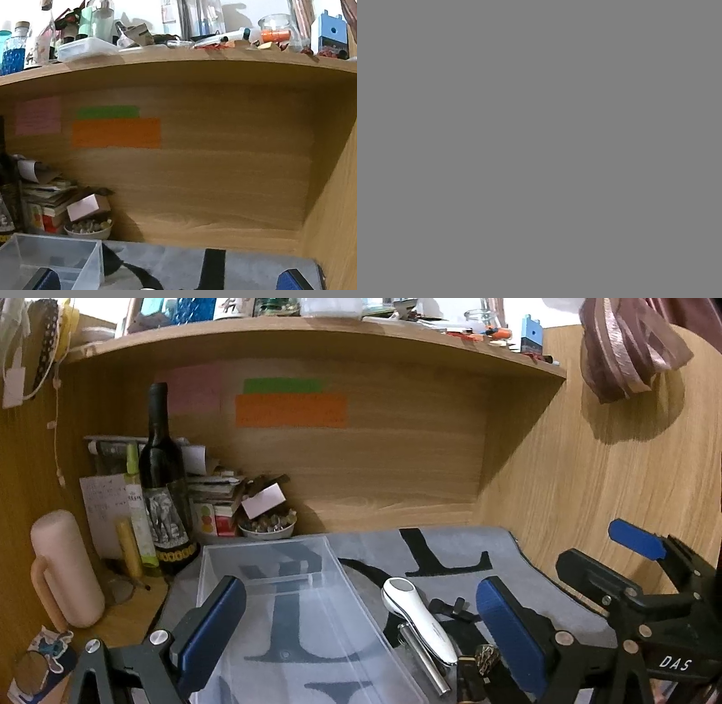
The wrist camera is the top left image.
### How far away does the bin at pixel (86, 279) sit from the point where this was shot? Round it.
29 centimetres

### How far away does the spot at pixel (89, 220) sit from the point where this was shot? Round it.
50 centimetres

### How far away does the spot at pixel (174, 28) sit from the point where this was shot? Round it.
48 centimetres

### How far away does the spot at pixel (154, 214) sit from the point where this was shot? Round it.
56 centimetres

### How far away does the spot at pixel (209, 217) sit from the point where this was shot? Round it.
54 centimetres

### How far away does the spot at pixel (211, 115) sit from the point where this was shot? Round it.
52 centimetres

